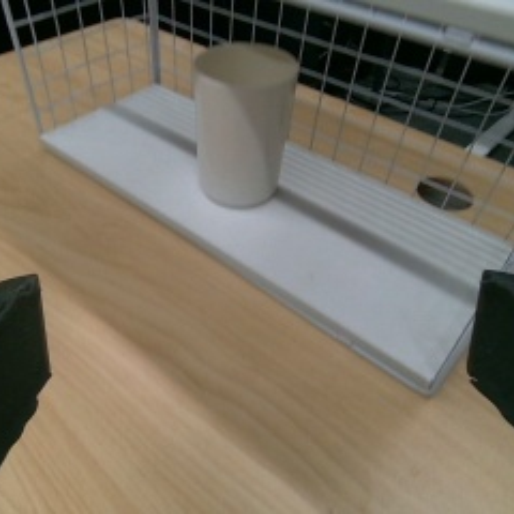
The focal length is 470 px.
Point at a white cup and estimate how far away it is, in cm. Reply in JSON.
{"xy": [245, 71], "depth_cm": 34.5}
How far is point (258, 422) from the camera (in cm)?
26.7
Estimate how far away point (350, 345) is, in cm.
30.0
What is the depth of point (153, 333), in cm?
30.9
